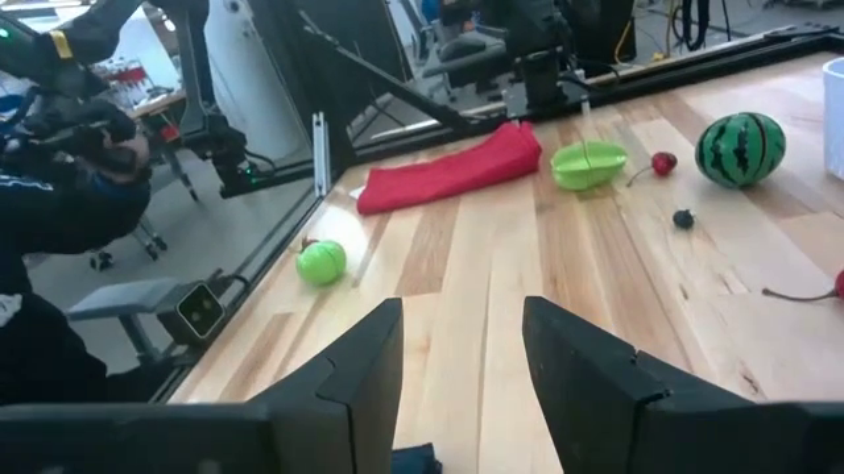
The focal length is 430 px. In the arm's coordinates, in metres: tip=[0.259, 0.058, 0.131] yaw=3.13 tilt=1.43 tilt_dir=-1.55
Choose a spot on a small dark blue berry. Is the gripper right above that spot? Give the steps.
Small dark blue berry: at (683, 219)
Spot straight below the gripper: below the picture
Offset right in the picture ≈ 0.171 m
Offset up in the picture ≈ 0.226 m
Picture right, in the arm's axes = (cos(yaw), sin(yaw)) = (cos(3.13), sin(3.13)) = (-1.000, 0.012)
Picture up, in the arm's axes = (-sin(yaw), cos(yaw)) = (-0.012, -1.000)
Move = offset right × picture right + offset up × picture up = 0.171 × (-1.000, 0.012) + 0.226 × (-0.012, -1.000) = (-0.174, -0.224) m
Target = tip + move = (0.259, 0.058) + (-0.174, -0.224) = (0.085, -0.166) m
Length of the move = √((-0.174)² + (-0.224)²) = 0.284 m
Lined up (within 0.02 m)? 0.284 ≥ 0.02, so no
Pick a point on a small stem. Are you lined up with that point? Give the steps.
Small stem: at (766, 291)
Spot straight below the gripper: below the picture
Offset right in the picture ≈ 0.177 m
Offset up in the picture ≈ 0.136 m
Picture right, in the arm's axes = (cos(yaw), sin(yaw)) = (cos(3.13), sin(3.13)) = (-1.000, 0.012)
Picture up, in the arm's axes = (-sin(yaw), cos(yaw)) = (-0.012, -1.000)
Move = offset right × picture right + offset up × picture up = 0.177 × (-1.000, 0.012) + 0.136 × (-0.012, -1.000) = (-0.179, -0.134) m
Target = tip + move = (0.259, 0.058) + (-0.179, -0.134) = (0.080, -0.076) m
Length of the move = √((-0.179)² + (-0.134)²) = 0.224 m
Lined up (within 0.02 m)? 0.224 ≥ 0.02, so no
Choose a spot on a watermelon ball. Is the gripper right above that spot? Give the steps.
Watermelon ball: at (740, 152)
Spot straight below the gripper: below the picture
Offset right in the picture ≈ 0.230 m
Offset up in the picture ≈ 0.253 m
Picture right, in the arm's axes = (cos(yaw), sin(yaw)) = (cos(3.13), sin(3.13)) = (-1.000, 0.012)
Picture up, in the arm's axes = (-sin(yaw), cos(yaw)) = (-0.012, -1.000)
Move = offset right × picture right + offset up × picture up = 0.230 × (-1.000, 0.012) + 0.253 × (-0.012, -1.000) = (-0.233, -0.250) m
Target = tip + move = (0.259, 0.058) + (-0.233, -0.250) = (0.026, -0.192) m
Length of the move = √((-0.233)² + (-0.250)²) = 0.342 m
Lined up (within 0.02 m)? 0.342 ≥ 0.02, so no
